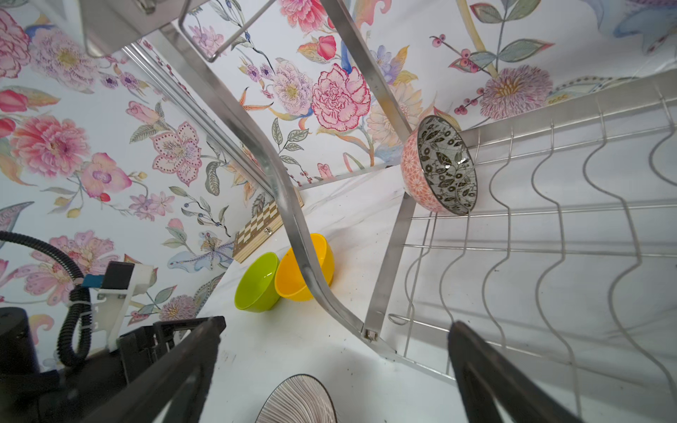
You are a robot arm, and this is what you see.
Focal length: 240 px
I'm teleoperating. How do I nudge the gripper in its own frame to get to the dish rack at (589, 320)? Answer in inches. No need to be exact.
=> Go 8 inches to the right, 3 inches down and 3 inches forward.
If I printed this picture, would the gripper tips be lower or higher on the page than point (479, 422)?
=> The gripper tips are higher in the picture.
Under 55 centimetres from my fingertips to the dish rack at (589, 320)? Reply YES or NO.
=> YES.
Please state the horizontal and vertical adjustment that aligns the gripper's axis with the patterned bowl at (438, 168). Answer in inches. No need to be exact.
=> Right 6 inches, down 1 inch.
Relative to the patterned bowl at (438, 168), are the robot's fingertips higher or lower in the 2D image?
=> In the 2D image, the robot's fingertips appear lower than the patterned bowl at (438, 168).
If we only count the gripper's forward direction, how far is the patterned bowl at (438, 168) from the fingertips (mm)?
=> ~255 millimetres.
